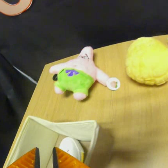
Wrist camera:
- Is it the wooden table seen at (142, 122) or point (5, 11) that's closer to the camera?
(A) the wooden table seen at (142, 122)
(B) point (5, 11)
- (A)
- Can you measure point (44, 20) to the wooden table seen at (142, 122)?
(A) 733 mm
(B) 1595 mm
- (A)
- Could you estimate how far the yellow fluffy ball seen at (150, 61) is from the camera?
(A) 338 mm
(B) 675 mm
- (A)
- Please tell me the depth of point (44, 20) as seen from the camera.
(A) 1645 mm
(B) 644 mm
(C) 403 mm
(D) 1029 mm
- (B)
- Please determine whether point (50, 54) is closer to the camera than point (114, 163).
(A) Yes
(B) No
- (B)
